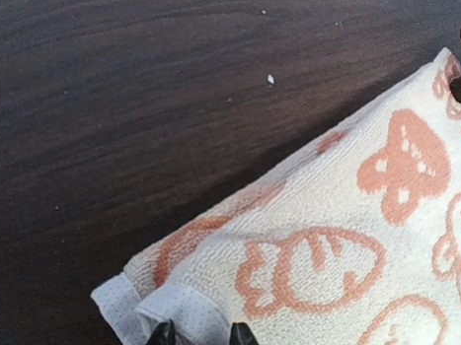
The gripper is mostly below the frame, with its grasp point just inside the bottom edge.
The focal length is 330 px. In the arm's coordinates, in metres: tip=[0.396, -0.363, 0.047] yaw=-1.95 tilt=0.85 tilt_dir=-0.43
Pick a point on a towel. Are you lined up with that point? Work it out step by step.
Towel: at (355, 258)
Spot straight below the gripper: (200, 334)
Error right in the image ≈ 0.061 m
Error up in the image ≈ 0.025 m
Image right, in the arm's axes = (cos(yaw), sin(yaw)) = (cos(-1.95), sin(-1.95)) = (-0.370, -0.929)
Image up, in the arm's axes = (-sin(yaw), cos(yaw)) = (0.929, -0.370)
Move = error right · image right + error up · image up = 0.061 · (-0.370, -0.929) + 0.025 · (0.929, -0.370) = (0.001, -0.066) m
Goal = tip + move = (0.396, -0.363) + (0.001, -0.066) = (0.397, -0.429) m
Distance to move = √(0.001² + (-0.066)²) = 0.066 m
Lined up (within 0.02 m)? 0.066 ≥ 0.02, so no
